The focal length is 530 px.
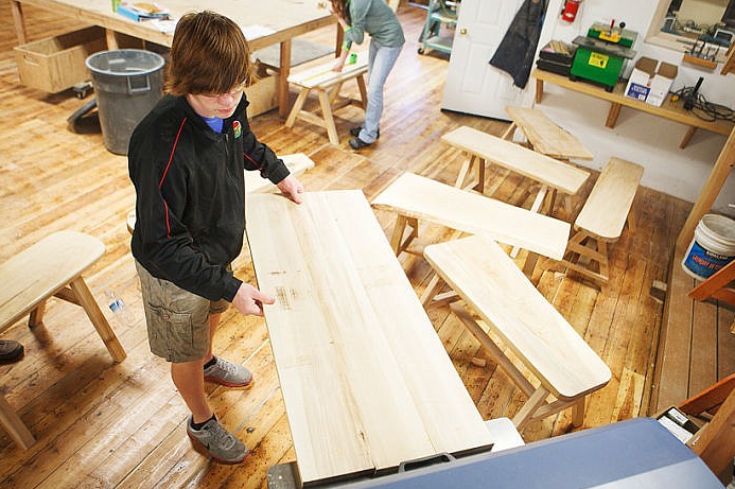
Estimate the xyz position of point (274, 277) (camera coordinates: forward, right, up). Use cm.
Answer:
(165, -29, -10)

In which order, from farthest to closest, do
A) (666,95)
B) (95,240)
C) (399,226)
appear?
(666,95)
(399,226)
(95,240)

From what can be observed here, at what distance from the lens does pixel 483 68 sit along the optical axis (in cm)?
493

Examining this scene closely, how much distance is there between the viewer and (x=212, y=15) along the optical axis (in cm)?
122

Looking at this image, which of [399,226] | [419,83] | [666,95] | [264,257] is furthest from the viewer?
[419,83]

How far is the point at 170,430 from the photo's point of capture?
211 cm

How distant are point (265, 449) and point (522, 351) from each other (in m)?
1.06

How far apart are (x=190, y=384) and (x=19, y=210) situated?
2086 millimetres

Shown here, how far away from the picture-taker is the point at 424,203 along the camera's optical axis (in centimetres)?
277

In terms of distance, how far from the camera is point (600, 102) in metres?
4.36

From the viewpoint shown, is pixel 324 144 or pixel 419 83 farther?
pixel 419 83

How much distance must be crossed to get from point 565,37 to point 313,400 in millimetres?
3981

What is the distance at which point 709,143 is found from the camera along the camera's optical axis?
4105 millimetres

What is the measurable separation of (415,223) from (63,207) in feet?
6.89

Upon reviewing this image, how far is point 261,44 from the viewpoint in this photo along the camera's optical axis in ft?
12.6

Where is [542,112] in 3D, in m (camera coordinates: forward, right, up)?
(4.26, 1.41, 1.06)

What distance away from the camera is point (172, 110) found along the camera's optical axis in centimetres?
128

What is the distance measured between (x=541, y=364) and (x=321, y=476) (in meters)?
1.08

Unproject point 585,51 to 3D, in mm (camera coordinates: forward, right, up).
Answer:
(3864, 1598, 1411)

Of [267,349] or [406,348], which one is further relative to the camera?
[267,349]

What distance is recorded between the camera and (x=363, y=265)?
1751 mm

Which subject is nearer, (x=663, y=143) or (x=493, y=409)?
(x=493, y=409)

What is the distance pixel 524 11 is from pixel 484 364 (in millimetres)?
3309
